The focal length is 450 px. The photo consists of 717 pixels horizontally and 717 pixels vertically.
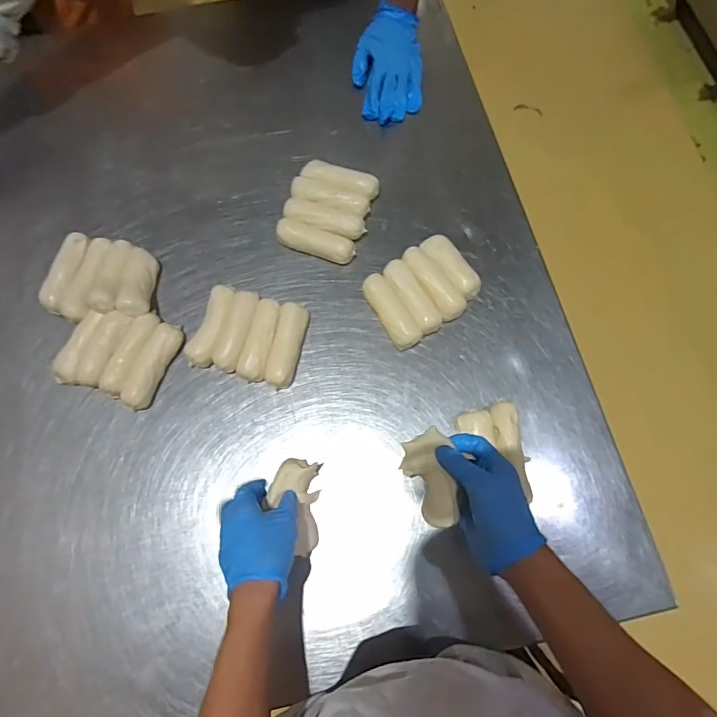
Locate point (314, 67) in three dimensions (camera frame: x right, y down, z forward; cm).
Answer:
(-7.2, -47.4, 73.8)

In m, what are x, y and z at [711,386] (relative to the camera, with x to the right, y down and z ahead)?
(1.447, 0.117, 1.861)

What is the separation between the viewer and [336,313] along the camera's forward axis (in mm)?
611

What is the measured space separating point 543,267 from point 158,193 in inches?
26.63

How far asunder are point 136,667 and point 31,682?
0.374ft

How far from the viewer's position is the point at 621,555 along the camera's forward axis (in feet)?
1.686

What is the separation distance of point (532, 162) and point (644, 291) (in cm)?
75.2

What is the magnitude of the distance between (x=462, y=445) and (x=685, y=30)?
93.30 inches

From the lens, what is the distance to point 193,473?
55.1 centimetres

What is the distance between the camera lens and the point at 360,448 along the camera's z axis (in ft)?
1.859

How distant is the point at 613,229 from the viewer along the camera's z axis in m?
2.008

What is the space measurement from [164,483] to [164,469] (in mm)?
17

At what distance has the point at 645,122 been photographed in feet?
6.198

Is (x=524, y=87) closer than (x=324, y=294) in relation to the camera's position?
No

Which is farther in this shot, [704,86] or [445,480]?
[704,86]

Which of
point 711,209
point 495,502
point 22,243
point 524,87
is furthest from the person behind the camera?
point 524,87

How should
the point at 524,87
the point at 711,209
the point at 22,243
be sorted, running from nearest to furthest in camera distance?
the point at 22,243
the point at 711,209
the point at 524,87

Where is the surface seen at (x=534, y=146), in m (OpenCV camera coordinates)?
(0.782, -0.941, 2.014)

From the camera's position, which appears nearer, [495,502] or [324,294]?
[495,502]

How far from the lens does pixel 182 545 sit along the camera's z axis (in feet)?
1.732

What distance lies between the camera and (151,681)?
1.624 feet

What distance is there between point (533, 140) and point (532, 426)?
1.859m

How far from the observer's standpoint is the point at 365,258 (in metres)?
0.632
